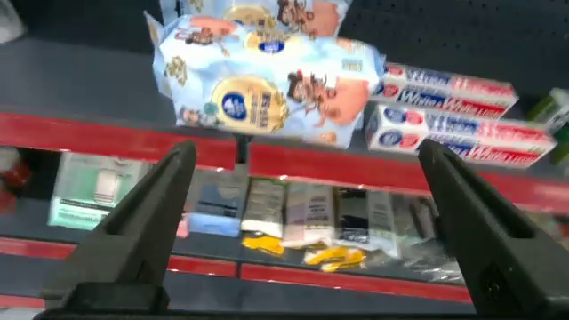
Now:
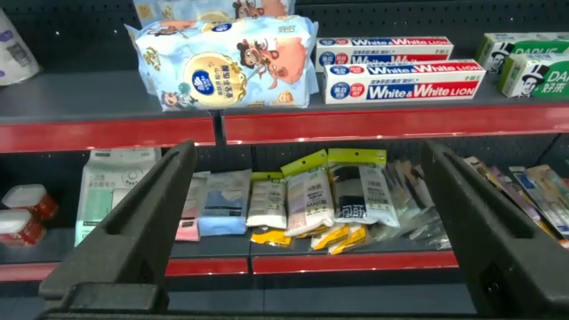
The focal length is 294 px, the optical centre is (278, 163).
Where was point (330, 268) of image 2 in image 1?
[321, 283]
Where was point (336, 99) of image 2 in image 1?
[383, 146]
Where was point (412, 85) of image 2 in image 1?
[471, 145]
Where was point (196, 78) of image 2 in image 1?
[228, 100]
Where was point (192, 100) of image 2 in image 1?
[217, 122]
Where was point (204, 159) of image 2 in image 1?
hidden
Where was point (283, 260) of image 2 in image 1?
[274, 269]
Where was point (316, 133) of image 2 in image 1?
[351, 178]
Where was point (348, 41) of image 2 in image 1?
[403, 71]
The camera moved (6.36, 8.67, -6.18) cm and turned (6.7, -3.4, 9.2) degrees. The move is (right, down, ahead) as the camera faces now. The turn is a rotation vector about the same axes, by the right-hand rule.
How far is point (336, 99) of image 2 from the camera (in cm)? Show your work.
Match in image 1: (383, 146)
Lens distortion: small
Without the rotation = (383, 146) rotated by (-6.7, 3.4, -9.2) degrees = (401, 162)
Shift in x = 401 - 336 = 65 px
Pixels from centre = 401 - 278 = 123 px
Depth = (focal length * move right - pixels from centre * move ahead) / shift = (294 * 6.36 - 123 * (-6.18)) / 65 = (1869.84 - (-760.14)) / 65 = 2629.98 / 65 = 40.5 cm
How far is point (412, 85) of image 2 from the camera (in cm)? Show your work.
Match in image 1: (471, 145)
Lens distortion: small
Without the rotation = (471, 145) rotated by (-6.7, 3.4, -9.2) degrees = (493, 146)
Shift in x = 493 - 412 = 81 px
Pixels from centre = 493 - 278 = 215 px
Depth = (focal length * move right - pixels from centre * move ahead) / shift = (294 * 6.36 - 215 * (-6.18)) / 81 = (1869.84 - (-1328.7)) / 81 = 3198.54 / 81 = 39.5 cm
